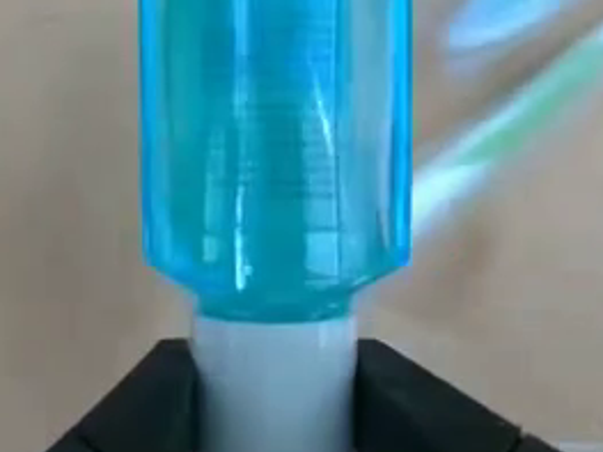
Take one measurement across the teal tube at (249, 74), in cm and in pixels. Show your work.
Real size ≈ 3.2 cm
Opposite edges: (141, 74), (409, 74)
Apparent size = 409 - 141 = 268 px
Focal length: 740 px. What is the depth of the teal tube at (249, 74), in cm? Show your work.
Depth = focal length × real size / apparent size = 740 × 3.2 / 268 = 8.8 cm
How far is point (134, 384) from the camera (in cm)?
8.7
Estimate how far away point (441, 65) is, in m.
0.171
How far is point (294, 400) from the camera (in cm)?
8.7
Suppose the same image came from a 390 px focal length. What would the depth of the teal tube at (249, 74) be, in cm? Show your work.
Depth = focal length × real size / apparent size = 390 × 3.2 / 268 = 4.7 cm
